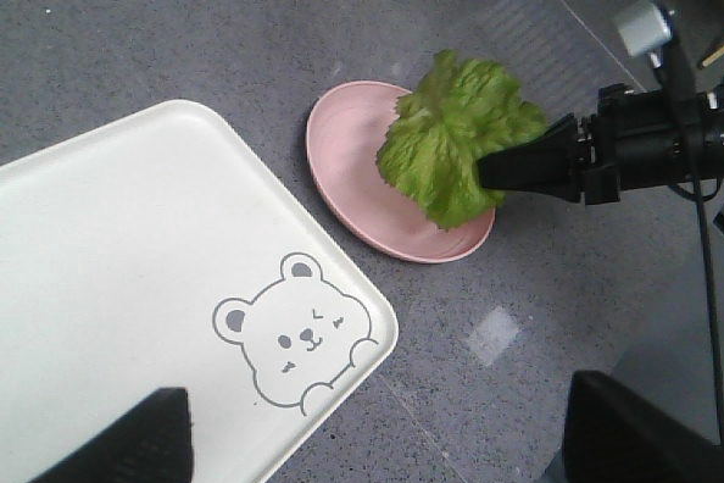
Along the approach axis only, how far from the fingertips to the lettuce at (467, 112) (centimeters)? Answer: 38.1
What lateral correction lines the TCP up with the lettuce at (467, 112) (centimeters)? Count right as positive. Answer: 7.8
